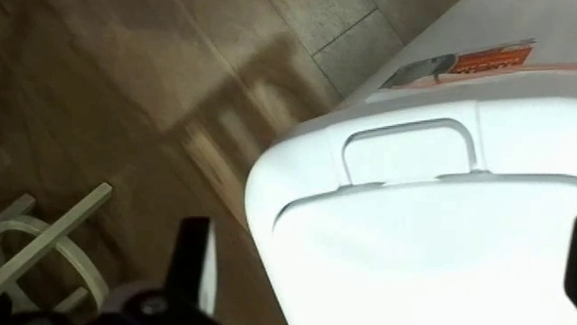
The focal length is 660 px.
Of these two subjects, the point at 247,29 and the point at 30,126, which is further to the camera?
the point at 30,126

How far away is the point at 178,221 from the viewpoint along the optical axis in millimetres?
1546

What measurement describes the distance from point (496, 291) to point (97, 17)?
111.4 centimetres

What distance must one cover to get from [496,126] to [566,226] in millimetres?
70

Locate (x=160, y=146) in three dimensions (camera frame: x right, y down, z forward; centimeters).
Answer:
(-28.2, -3.5, 144.0)

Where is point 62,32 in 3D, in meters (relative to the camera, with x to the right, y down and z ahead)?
(-0.488, -0.279, 1.412)

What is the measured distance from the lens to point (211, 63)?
1.24 m

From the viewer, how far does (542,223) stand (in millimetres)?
387

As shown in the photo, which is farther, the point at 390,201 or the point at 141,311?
the point at 390,201

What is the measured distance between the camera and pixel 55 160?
167.3 cm

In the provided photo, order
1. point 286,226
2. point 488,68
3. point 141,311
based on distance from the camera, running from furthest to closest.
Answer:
point 286,226
point 488,68
point 141,311

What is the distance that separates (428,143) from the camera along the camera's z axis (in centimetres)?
40.4

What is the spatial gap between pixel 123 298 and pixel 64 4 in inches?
53.81

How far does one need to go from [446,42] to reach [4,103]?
1.38 metres

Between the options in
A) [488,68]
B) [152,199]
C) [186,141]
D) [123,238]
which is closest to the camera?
[488,68]

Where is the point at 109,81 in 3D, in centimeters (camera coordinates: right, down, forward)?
(-38.7, -17.6, 141.6)

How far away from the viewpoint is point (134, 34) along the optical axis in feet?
4.28

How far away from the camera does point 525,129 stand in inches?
14.64

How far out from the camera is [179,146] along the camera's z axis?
1406 millimetres

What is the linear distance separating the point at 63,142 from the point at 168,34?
0.53 m

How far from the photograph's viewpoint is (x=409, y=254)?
44.3 cm

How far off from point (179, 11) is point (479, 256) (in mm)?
925
